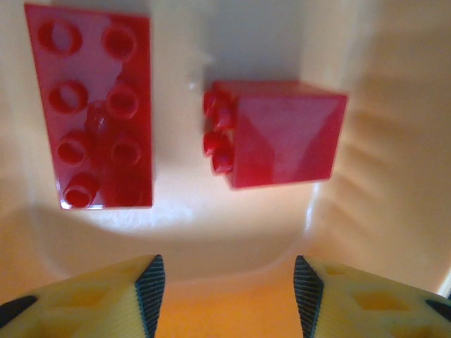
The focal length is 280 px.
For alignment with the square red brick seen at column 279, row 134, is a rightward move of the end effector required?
yep
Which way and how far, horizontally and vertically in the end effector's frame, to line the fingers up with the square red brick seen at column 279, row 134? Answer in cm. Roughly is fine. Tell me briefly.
It's 2 cm to the right and 4 cm up.
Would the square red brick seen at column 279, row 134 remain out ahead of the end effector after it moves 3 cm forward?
nope
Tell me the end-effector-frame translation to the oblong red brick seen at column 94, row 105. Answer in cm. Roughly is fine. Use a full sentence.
Go 4 cm to the left, 5 cm up and 1 cm forward.
